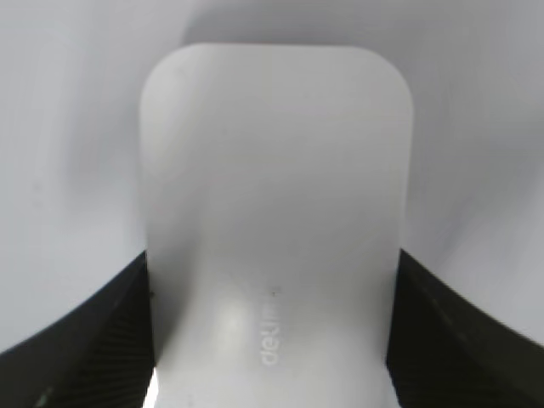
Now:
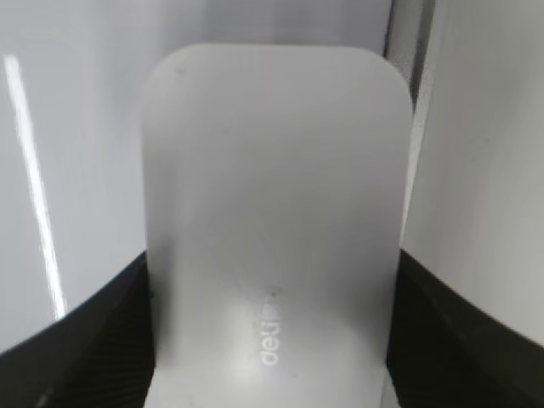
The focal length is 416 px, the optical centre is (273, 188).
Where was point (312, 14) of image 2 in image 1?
hidden
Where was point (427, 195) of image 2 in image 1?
out of view
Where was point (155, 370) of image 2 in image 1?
moved
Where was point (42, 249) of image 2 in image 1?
out of view
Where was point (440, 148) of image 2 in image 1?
out of view
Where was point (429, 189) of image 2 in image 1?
out of view
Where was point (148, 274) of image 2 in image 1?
on the gripper
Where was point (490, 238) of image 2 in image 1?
out of view
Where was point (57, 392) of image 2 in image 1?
on the gripper
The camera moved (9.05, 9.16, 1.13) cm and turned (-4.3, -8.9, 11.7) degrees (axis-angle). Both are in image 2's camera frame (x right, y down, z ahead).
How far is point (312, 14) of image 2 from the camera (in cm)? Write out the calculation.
In image 1: hidden, so can't triangulate
Depth ≈ 14.4 cm
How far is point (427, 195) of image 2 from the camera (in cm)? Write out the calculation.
In image 1: out of view, so can't triangulate
Depth ≈ 17.0 cm
